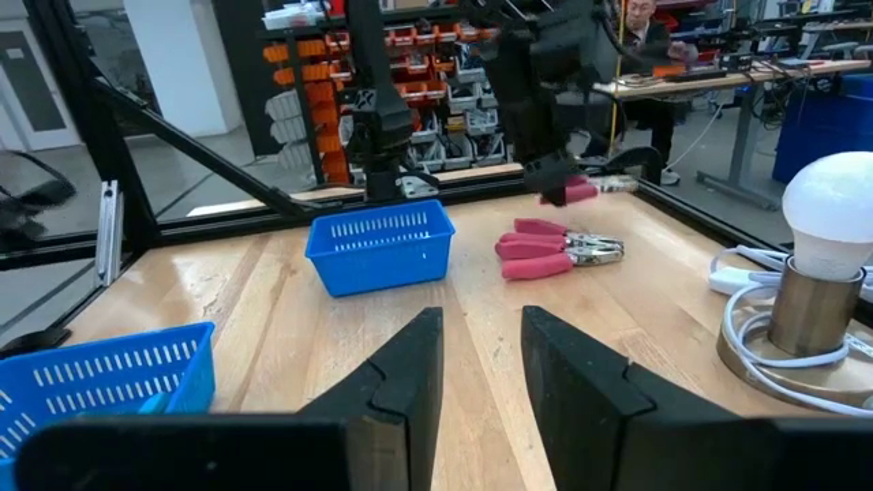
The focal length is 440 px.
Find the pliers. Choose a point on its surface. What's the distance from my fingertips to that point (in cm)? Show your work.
Where the fingertips would meet: pixel (481, 323), depth ≈ 10.9 cm
Pliers: pixel (540, 251), depth ≈ 48.8 cm
Ahead = object depth - fingertip depth = 48.8 - 10.9 = 37.9 cm
Right of the fingertips ≈ 10.2 cm
Down from the fingertips ≈ -1.4 cm
Distance = √(ahead² + right² + down²) = √(37.9² + 10.2² + (-1.4)²) = 39.3 cm
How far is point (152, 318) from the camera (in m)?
0.467
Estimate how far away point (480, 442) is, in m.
0.281
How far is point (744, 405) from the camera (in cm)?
28.4
